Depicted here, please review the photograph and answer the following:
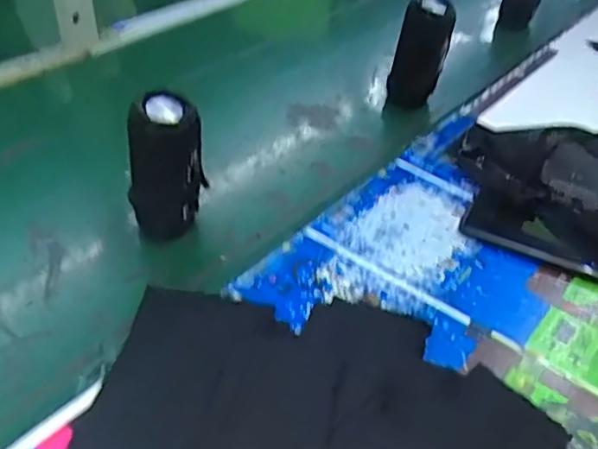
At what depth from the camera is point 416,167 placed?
0.747 meters

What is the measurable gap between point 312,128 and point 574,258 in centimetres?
33.2

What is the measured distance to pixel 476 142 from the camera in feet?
2.475

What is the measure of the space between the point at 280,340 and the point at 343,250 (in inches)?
6.30

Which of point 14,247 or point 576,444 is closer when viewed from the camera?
point 576,444

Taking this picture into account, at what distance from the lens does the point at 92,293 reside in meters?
0.574

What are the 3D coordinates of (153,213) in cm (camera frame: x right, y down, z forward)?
(-14.0, -1.0, 61.1)

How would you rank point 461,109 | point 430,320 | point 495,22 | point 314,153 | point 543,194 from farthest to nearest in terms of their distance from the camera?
point 495,22 > point 461,109 > point 314,153 > point 543,194 > point 430,320

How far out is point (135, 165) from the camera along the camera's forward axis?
0.587 metres

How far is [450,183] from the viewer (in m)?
0.725

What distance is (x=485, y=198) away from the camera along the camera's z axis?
0.704 metres

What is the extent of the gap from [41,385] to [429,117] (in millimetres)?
592

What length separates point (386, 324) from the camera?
521 millimetres

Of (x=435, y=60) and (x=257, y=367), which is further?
(x=435, y=60)

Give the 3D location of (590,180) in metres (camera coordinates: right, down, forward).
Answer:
(0.314, -0.048, 0.686)

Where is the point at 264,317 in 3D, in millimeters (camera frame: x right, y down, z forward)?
(-29, 78, 534)

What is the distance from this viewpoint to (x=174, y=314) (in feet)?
1.780

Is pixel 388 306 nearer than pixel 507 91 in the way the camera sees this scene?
Yes

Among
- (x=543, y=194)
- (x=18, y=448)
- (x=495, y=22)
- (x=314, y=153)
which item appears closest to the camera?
(x=18, y=448)

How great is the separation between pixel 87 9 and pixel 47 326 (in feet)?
1.632

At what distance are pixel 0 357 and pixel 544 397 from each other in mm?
445

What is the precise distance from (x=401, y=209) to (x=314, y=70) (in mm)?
668

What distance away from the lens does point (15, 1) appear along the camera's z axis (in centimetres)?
130.0
